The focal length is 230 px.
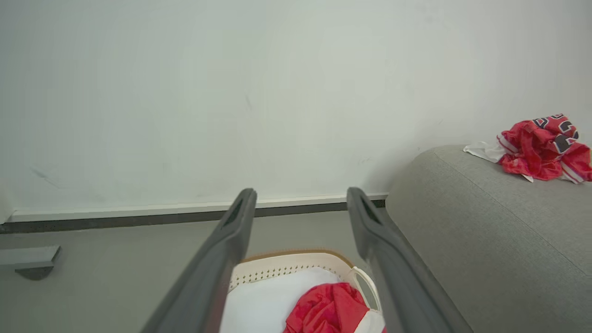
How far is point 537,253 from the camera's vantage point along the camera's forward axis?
35.4 centimetres

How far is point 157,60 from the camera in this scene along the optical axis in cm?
43.2

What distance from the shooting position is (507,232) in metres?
0.395

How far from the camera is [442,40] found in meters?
0.549

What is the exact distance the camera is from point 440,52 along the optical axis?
56.7 centimetres

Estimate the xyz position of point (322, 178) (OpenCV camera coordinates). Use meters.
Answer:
(0.082, 0.003, 0.720)

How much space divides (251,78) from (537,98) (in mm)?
987

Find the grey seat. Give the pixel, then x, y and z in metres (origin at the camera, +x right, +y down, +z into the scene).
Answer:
(485,240), at (0.362, 0.121, 0.420)

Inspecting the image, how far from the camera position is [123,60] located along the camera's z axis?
1.368 feet

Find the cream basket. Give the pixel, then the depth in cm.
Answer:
(296, 263), 49.2 cm

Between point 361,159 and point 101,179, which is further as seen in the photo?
point 361,159

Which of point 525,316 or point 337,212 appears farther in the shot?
point 337,212

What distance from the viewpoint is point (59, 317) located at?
427mm

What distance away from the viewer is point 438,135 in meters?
0.738

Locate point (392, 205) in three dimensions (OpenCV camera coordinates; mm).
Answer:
(285, 82, 666)

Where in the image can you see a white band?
(372,322)

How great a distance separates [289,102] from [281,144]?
11.4 cm

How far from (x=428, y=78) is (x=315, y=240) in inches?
22.16

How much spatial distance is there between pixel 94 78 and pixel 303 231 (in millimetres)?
630
